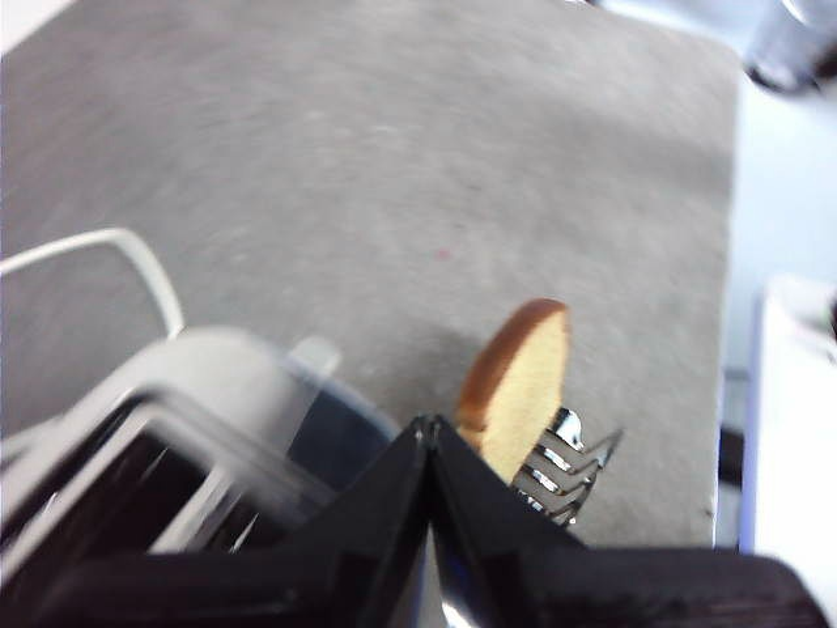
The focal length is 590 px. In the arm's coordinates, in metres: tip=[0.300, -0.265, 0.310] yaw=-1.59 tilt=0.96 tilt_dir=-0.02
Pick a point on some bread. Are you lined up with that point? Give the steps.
Bread: at (510, 398)
Where the gripper would land if it went straight down: (427, 624)
Error right in the picture ≈ 0.048 m
Error up in the picture ≈ 0.101 m
Picture right, in the arm's axes = (cos(yaw), sin(yaw)) = (cos(-1.59), sin(-1.59)) = (-0.019, -1.000)
Picture up, in the arm's axes = (-sin(yaw), cos(yaw)) = (1.000, -0.019)
Move = error right × picture right + error up × picture up = 0.048 × (-0.019, -1.000) + 0.101 × (1.000, -0.019) = (0.100, -0.050) m
Target = tip + move = (0.300, -0.265) + (0.100, -0.050) = (0.400, -0.315) m
Distance to move = √(0.100² + (-0.050)²) = 0.112 m
Lined up (within 0.02 m)? 0.112 ≥ 0.02, so no
